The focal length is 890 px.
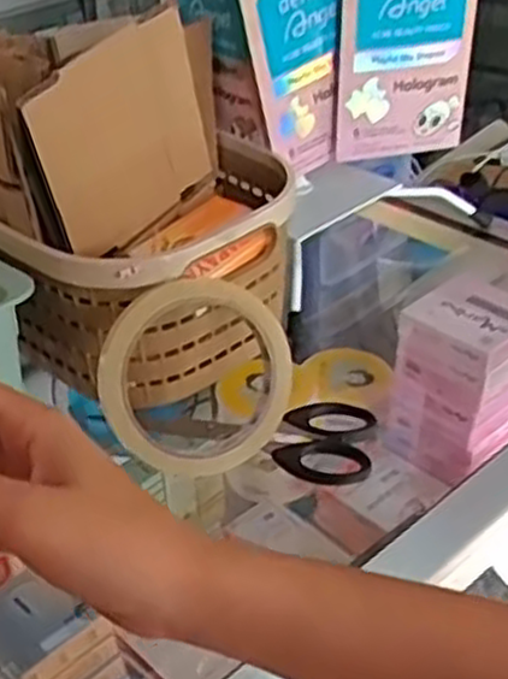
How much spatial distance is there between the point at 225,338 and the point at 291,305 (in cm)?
6.8

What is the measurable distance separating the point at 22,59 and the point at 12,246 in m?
0.091

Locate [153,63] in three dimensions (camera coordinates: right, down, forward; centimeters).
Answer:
(-5.0, -13.5, 44.8)

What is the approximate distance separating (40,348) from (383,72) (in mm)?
247

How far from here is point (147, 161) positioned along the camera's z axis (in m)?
0.470

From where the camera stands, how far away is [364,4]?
497 mm

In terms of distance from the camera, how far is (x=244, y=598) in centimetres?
29.0

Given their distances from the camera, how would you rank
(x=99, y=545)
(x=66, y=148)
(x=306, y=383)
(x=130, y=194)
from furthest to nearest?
(x=306, y=383)
(x=130, y=194)
(x=66, y=148)
(x=99, y=545)

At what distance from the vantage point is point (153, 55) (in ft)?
1.465

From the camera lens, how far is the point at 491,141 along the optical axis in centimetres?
133.1

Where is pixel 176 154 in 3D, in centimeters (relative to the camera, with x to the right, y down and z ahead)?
(-4.2, -9.8, 48.4)

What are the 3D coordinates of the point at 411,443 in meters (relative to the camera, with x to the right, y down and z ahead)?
(0.122, 0.082, 0.700)

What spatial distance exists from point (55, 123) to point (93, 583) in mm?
224

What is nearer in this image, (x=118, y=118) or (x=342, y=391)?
(x=118, y=118)

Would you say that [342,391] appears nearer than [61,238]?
No

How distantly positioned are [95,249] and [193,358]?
0.077m

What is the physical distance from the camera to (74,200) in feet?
1.439

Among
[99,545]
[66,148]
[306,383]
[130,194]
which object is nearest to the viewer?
[99,545]

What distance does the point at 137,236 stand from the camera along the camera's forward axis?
482 mm

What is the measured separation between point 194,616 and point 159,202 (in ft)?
0.844

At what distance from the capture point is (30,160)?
1.393ft

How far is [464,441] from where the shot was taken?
2.151ft

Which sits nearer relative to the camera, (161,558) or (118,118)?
(161,558)
